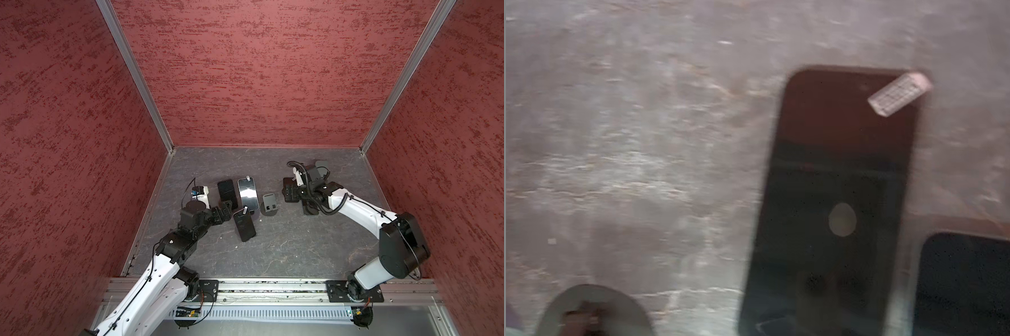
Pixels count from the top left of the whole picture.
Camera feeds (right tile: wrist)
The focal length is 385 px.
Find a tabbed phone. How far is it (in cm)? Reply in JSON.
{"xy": [823, 226], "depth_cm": 19.9}
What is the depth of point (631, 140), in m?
0.244
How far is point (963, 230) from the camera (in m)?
0.189
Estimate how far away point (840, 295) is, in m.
0.192
